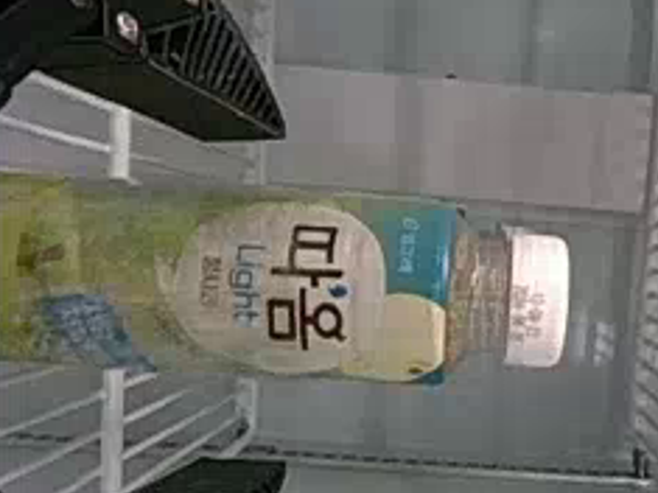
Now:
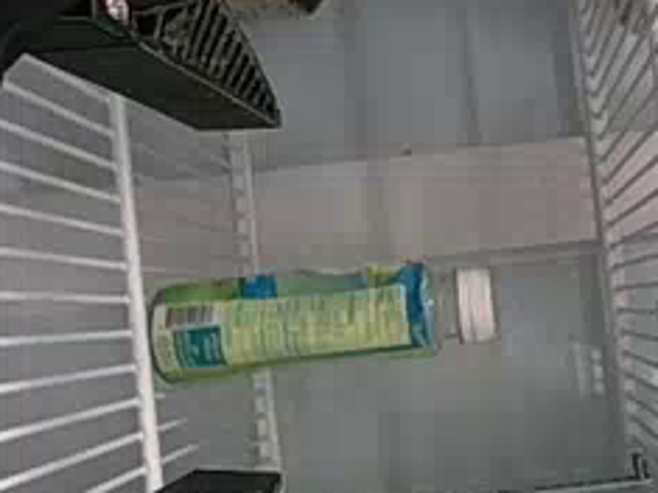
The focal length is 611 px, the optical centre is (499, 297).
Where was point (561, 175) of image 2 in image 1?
[617, 133]
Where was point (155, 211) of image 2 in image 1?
hidden
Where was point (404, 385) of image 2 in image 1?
hidden
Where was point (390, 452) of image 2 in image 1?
[376, 400]
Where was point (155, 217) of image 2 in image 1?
hidden
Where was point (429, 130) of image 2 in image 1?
[479, 54]
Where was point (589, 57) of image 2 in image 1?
out of view
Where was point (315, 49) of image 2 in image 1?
out of view
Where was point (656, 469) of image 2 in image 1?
out of view
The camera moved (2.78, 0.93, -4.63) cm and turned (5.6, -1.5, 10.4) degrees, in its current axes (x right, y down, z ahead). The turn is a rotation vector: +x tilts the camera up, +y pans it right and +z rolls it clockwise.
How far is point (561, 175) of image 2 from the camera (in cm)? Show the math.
Same point in image 1: (617, 133)
Lens distortion: small
Without the rotation = (617, 133) rotated by (-5.6, 1.5, -10.4) degrees = (605, 175)
Shift in x = 605 − 561 = 44 px
Pixels from centre = 605 − 499 = 106 px
Depth = (focal length × move right − pixels from centre × move ahead) / shift = (611 × 2.78 − 106 × (-4.63)) / 44 = (1698.58 − (-490.78)) / 44 = 2189.36 / 44 = 49.8 cm
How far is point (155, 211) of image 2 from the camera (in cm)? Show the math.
Same point in image 1: hidden, so can't triangulate
Estimated depth ≈ 46.8 cm
